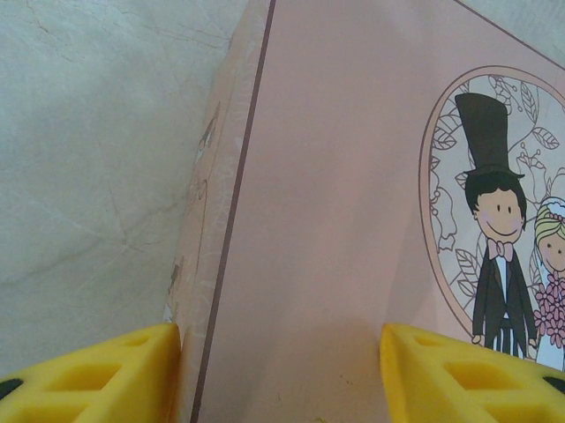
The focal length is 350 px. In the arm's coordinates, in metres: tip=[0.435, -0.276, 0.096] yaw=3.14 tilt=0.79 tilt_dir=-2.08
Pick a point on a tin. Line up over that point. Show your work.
Tin: at (353, 176)
Where the gripper would land: (280, 343)
Offset right in the image: about 0.019 m
Offset up in the image: about 0.046 m
Image right, in the arm's axes = (cos(yaw), sin(yaw)) = (cos(3.14), sin(3.14)) = (-1.000, 0.002)
Image up, in the arm's axes = (-sin(yaw), cos(yaw)) = (-0.002, -1.000)
Move = offset right * image right + offset up * image up = 0.019 * (-1.000, 0.002) + 0.046 * (-0.002, -1.000) = (-0.019, -0.046) m
Target = tip + move = (0.435, -0.276) + (-0.019, -0.046) = (0.416, -0.322) m
Distance to move = sqrt((-0.019)^2 + (-0.046)^2) = 0.050 m
Lined up to begin with (within 0.02 m)? 0.050 >= 0.02, so no
